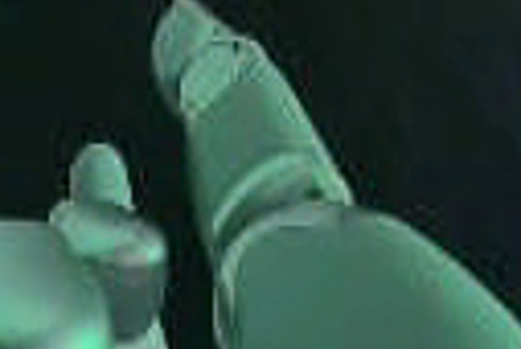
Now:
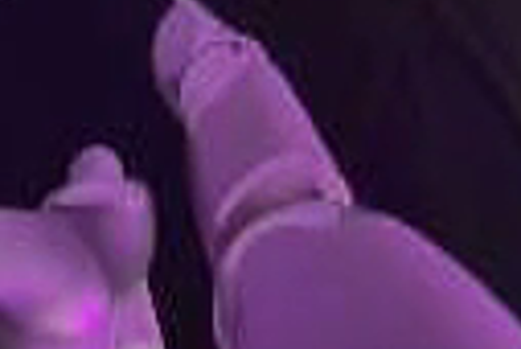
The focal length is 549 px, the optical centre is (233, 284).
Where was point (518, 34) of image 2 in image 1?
[502, 54]
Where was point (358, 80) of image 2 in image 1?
[339, 108]
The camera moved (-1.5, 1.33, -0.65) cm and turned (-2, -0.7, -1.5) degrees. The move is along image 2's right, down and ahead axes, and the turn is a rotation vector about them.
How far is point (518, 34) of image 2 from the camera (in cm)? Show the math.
In image 1: (502, 54)
Lens distortion: too large to triangulate
Depth ~ 98.8 cm
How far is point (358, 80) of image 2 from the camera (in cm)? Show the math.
In image 1: (339, 108)
Lens distortion: too large to triangulate
Depth ~ 77.5 cm
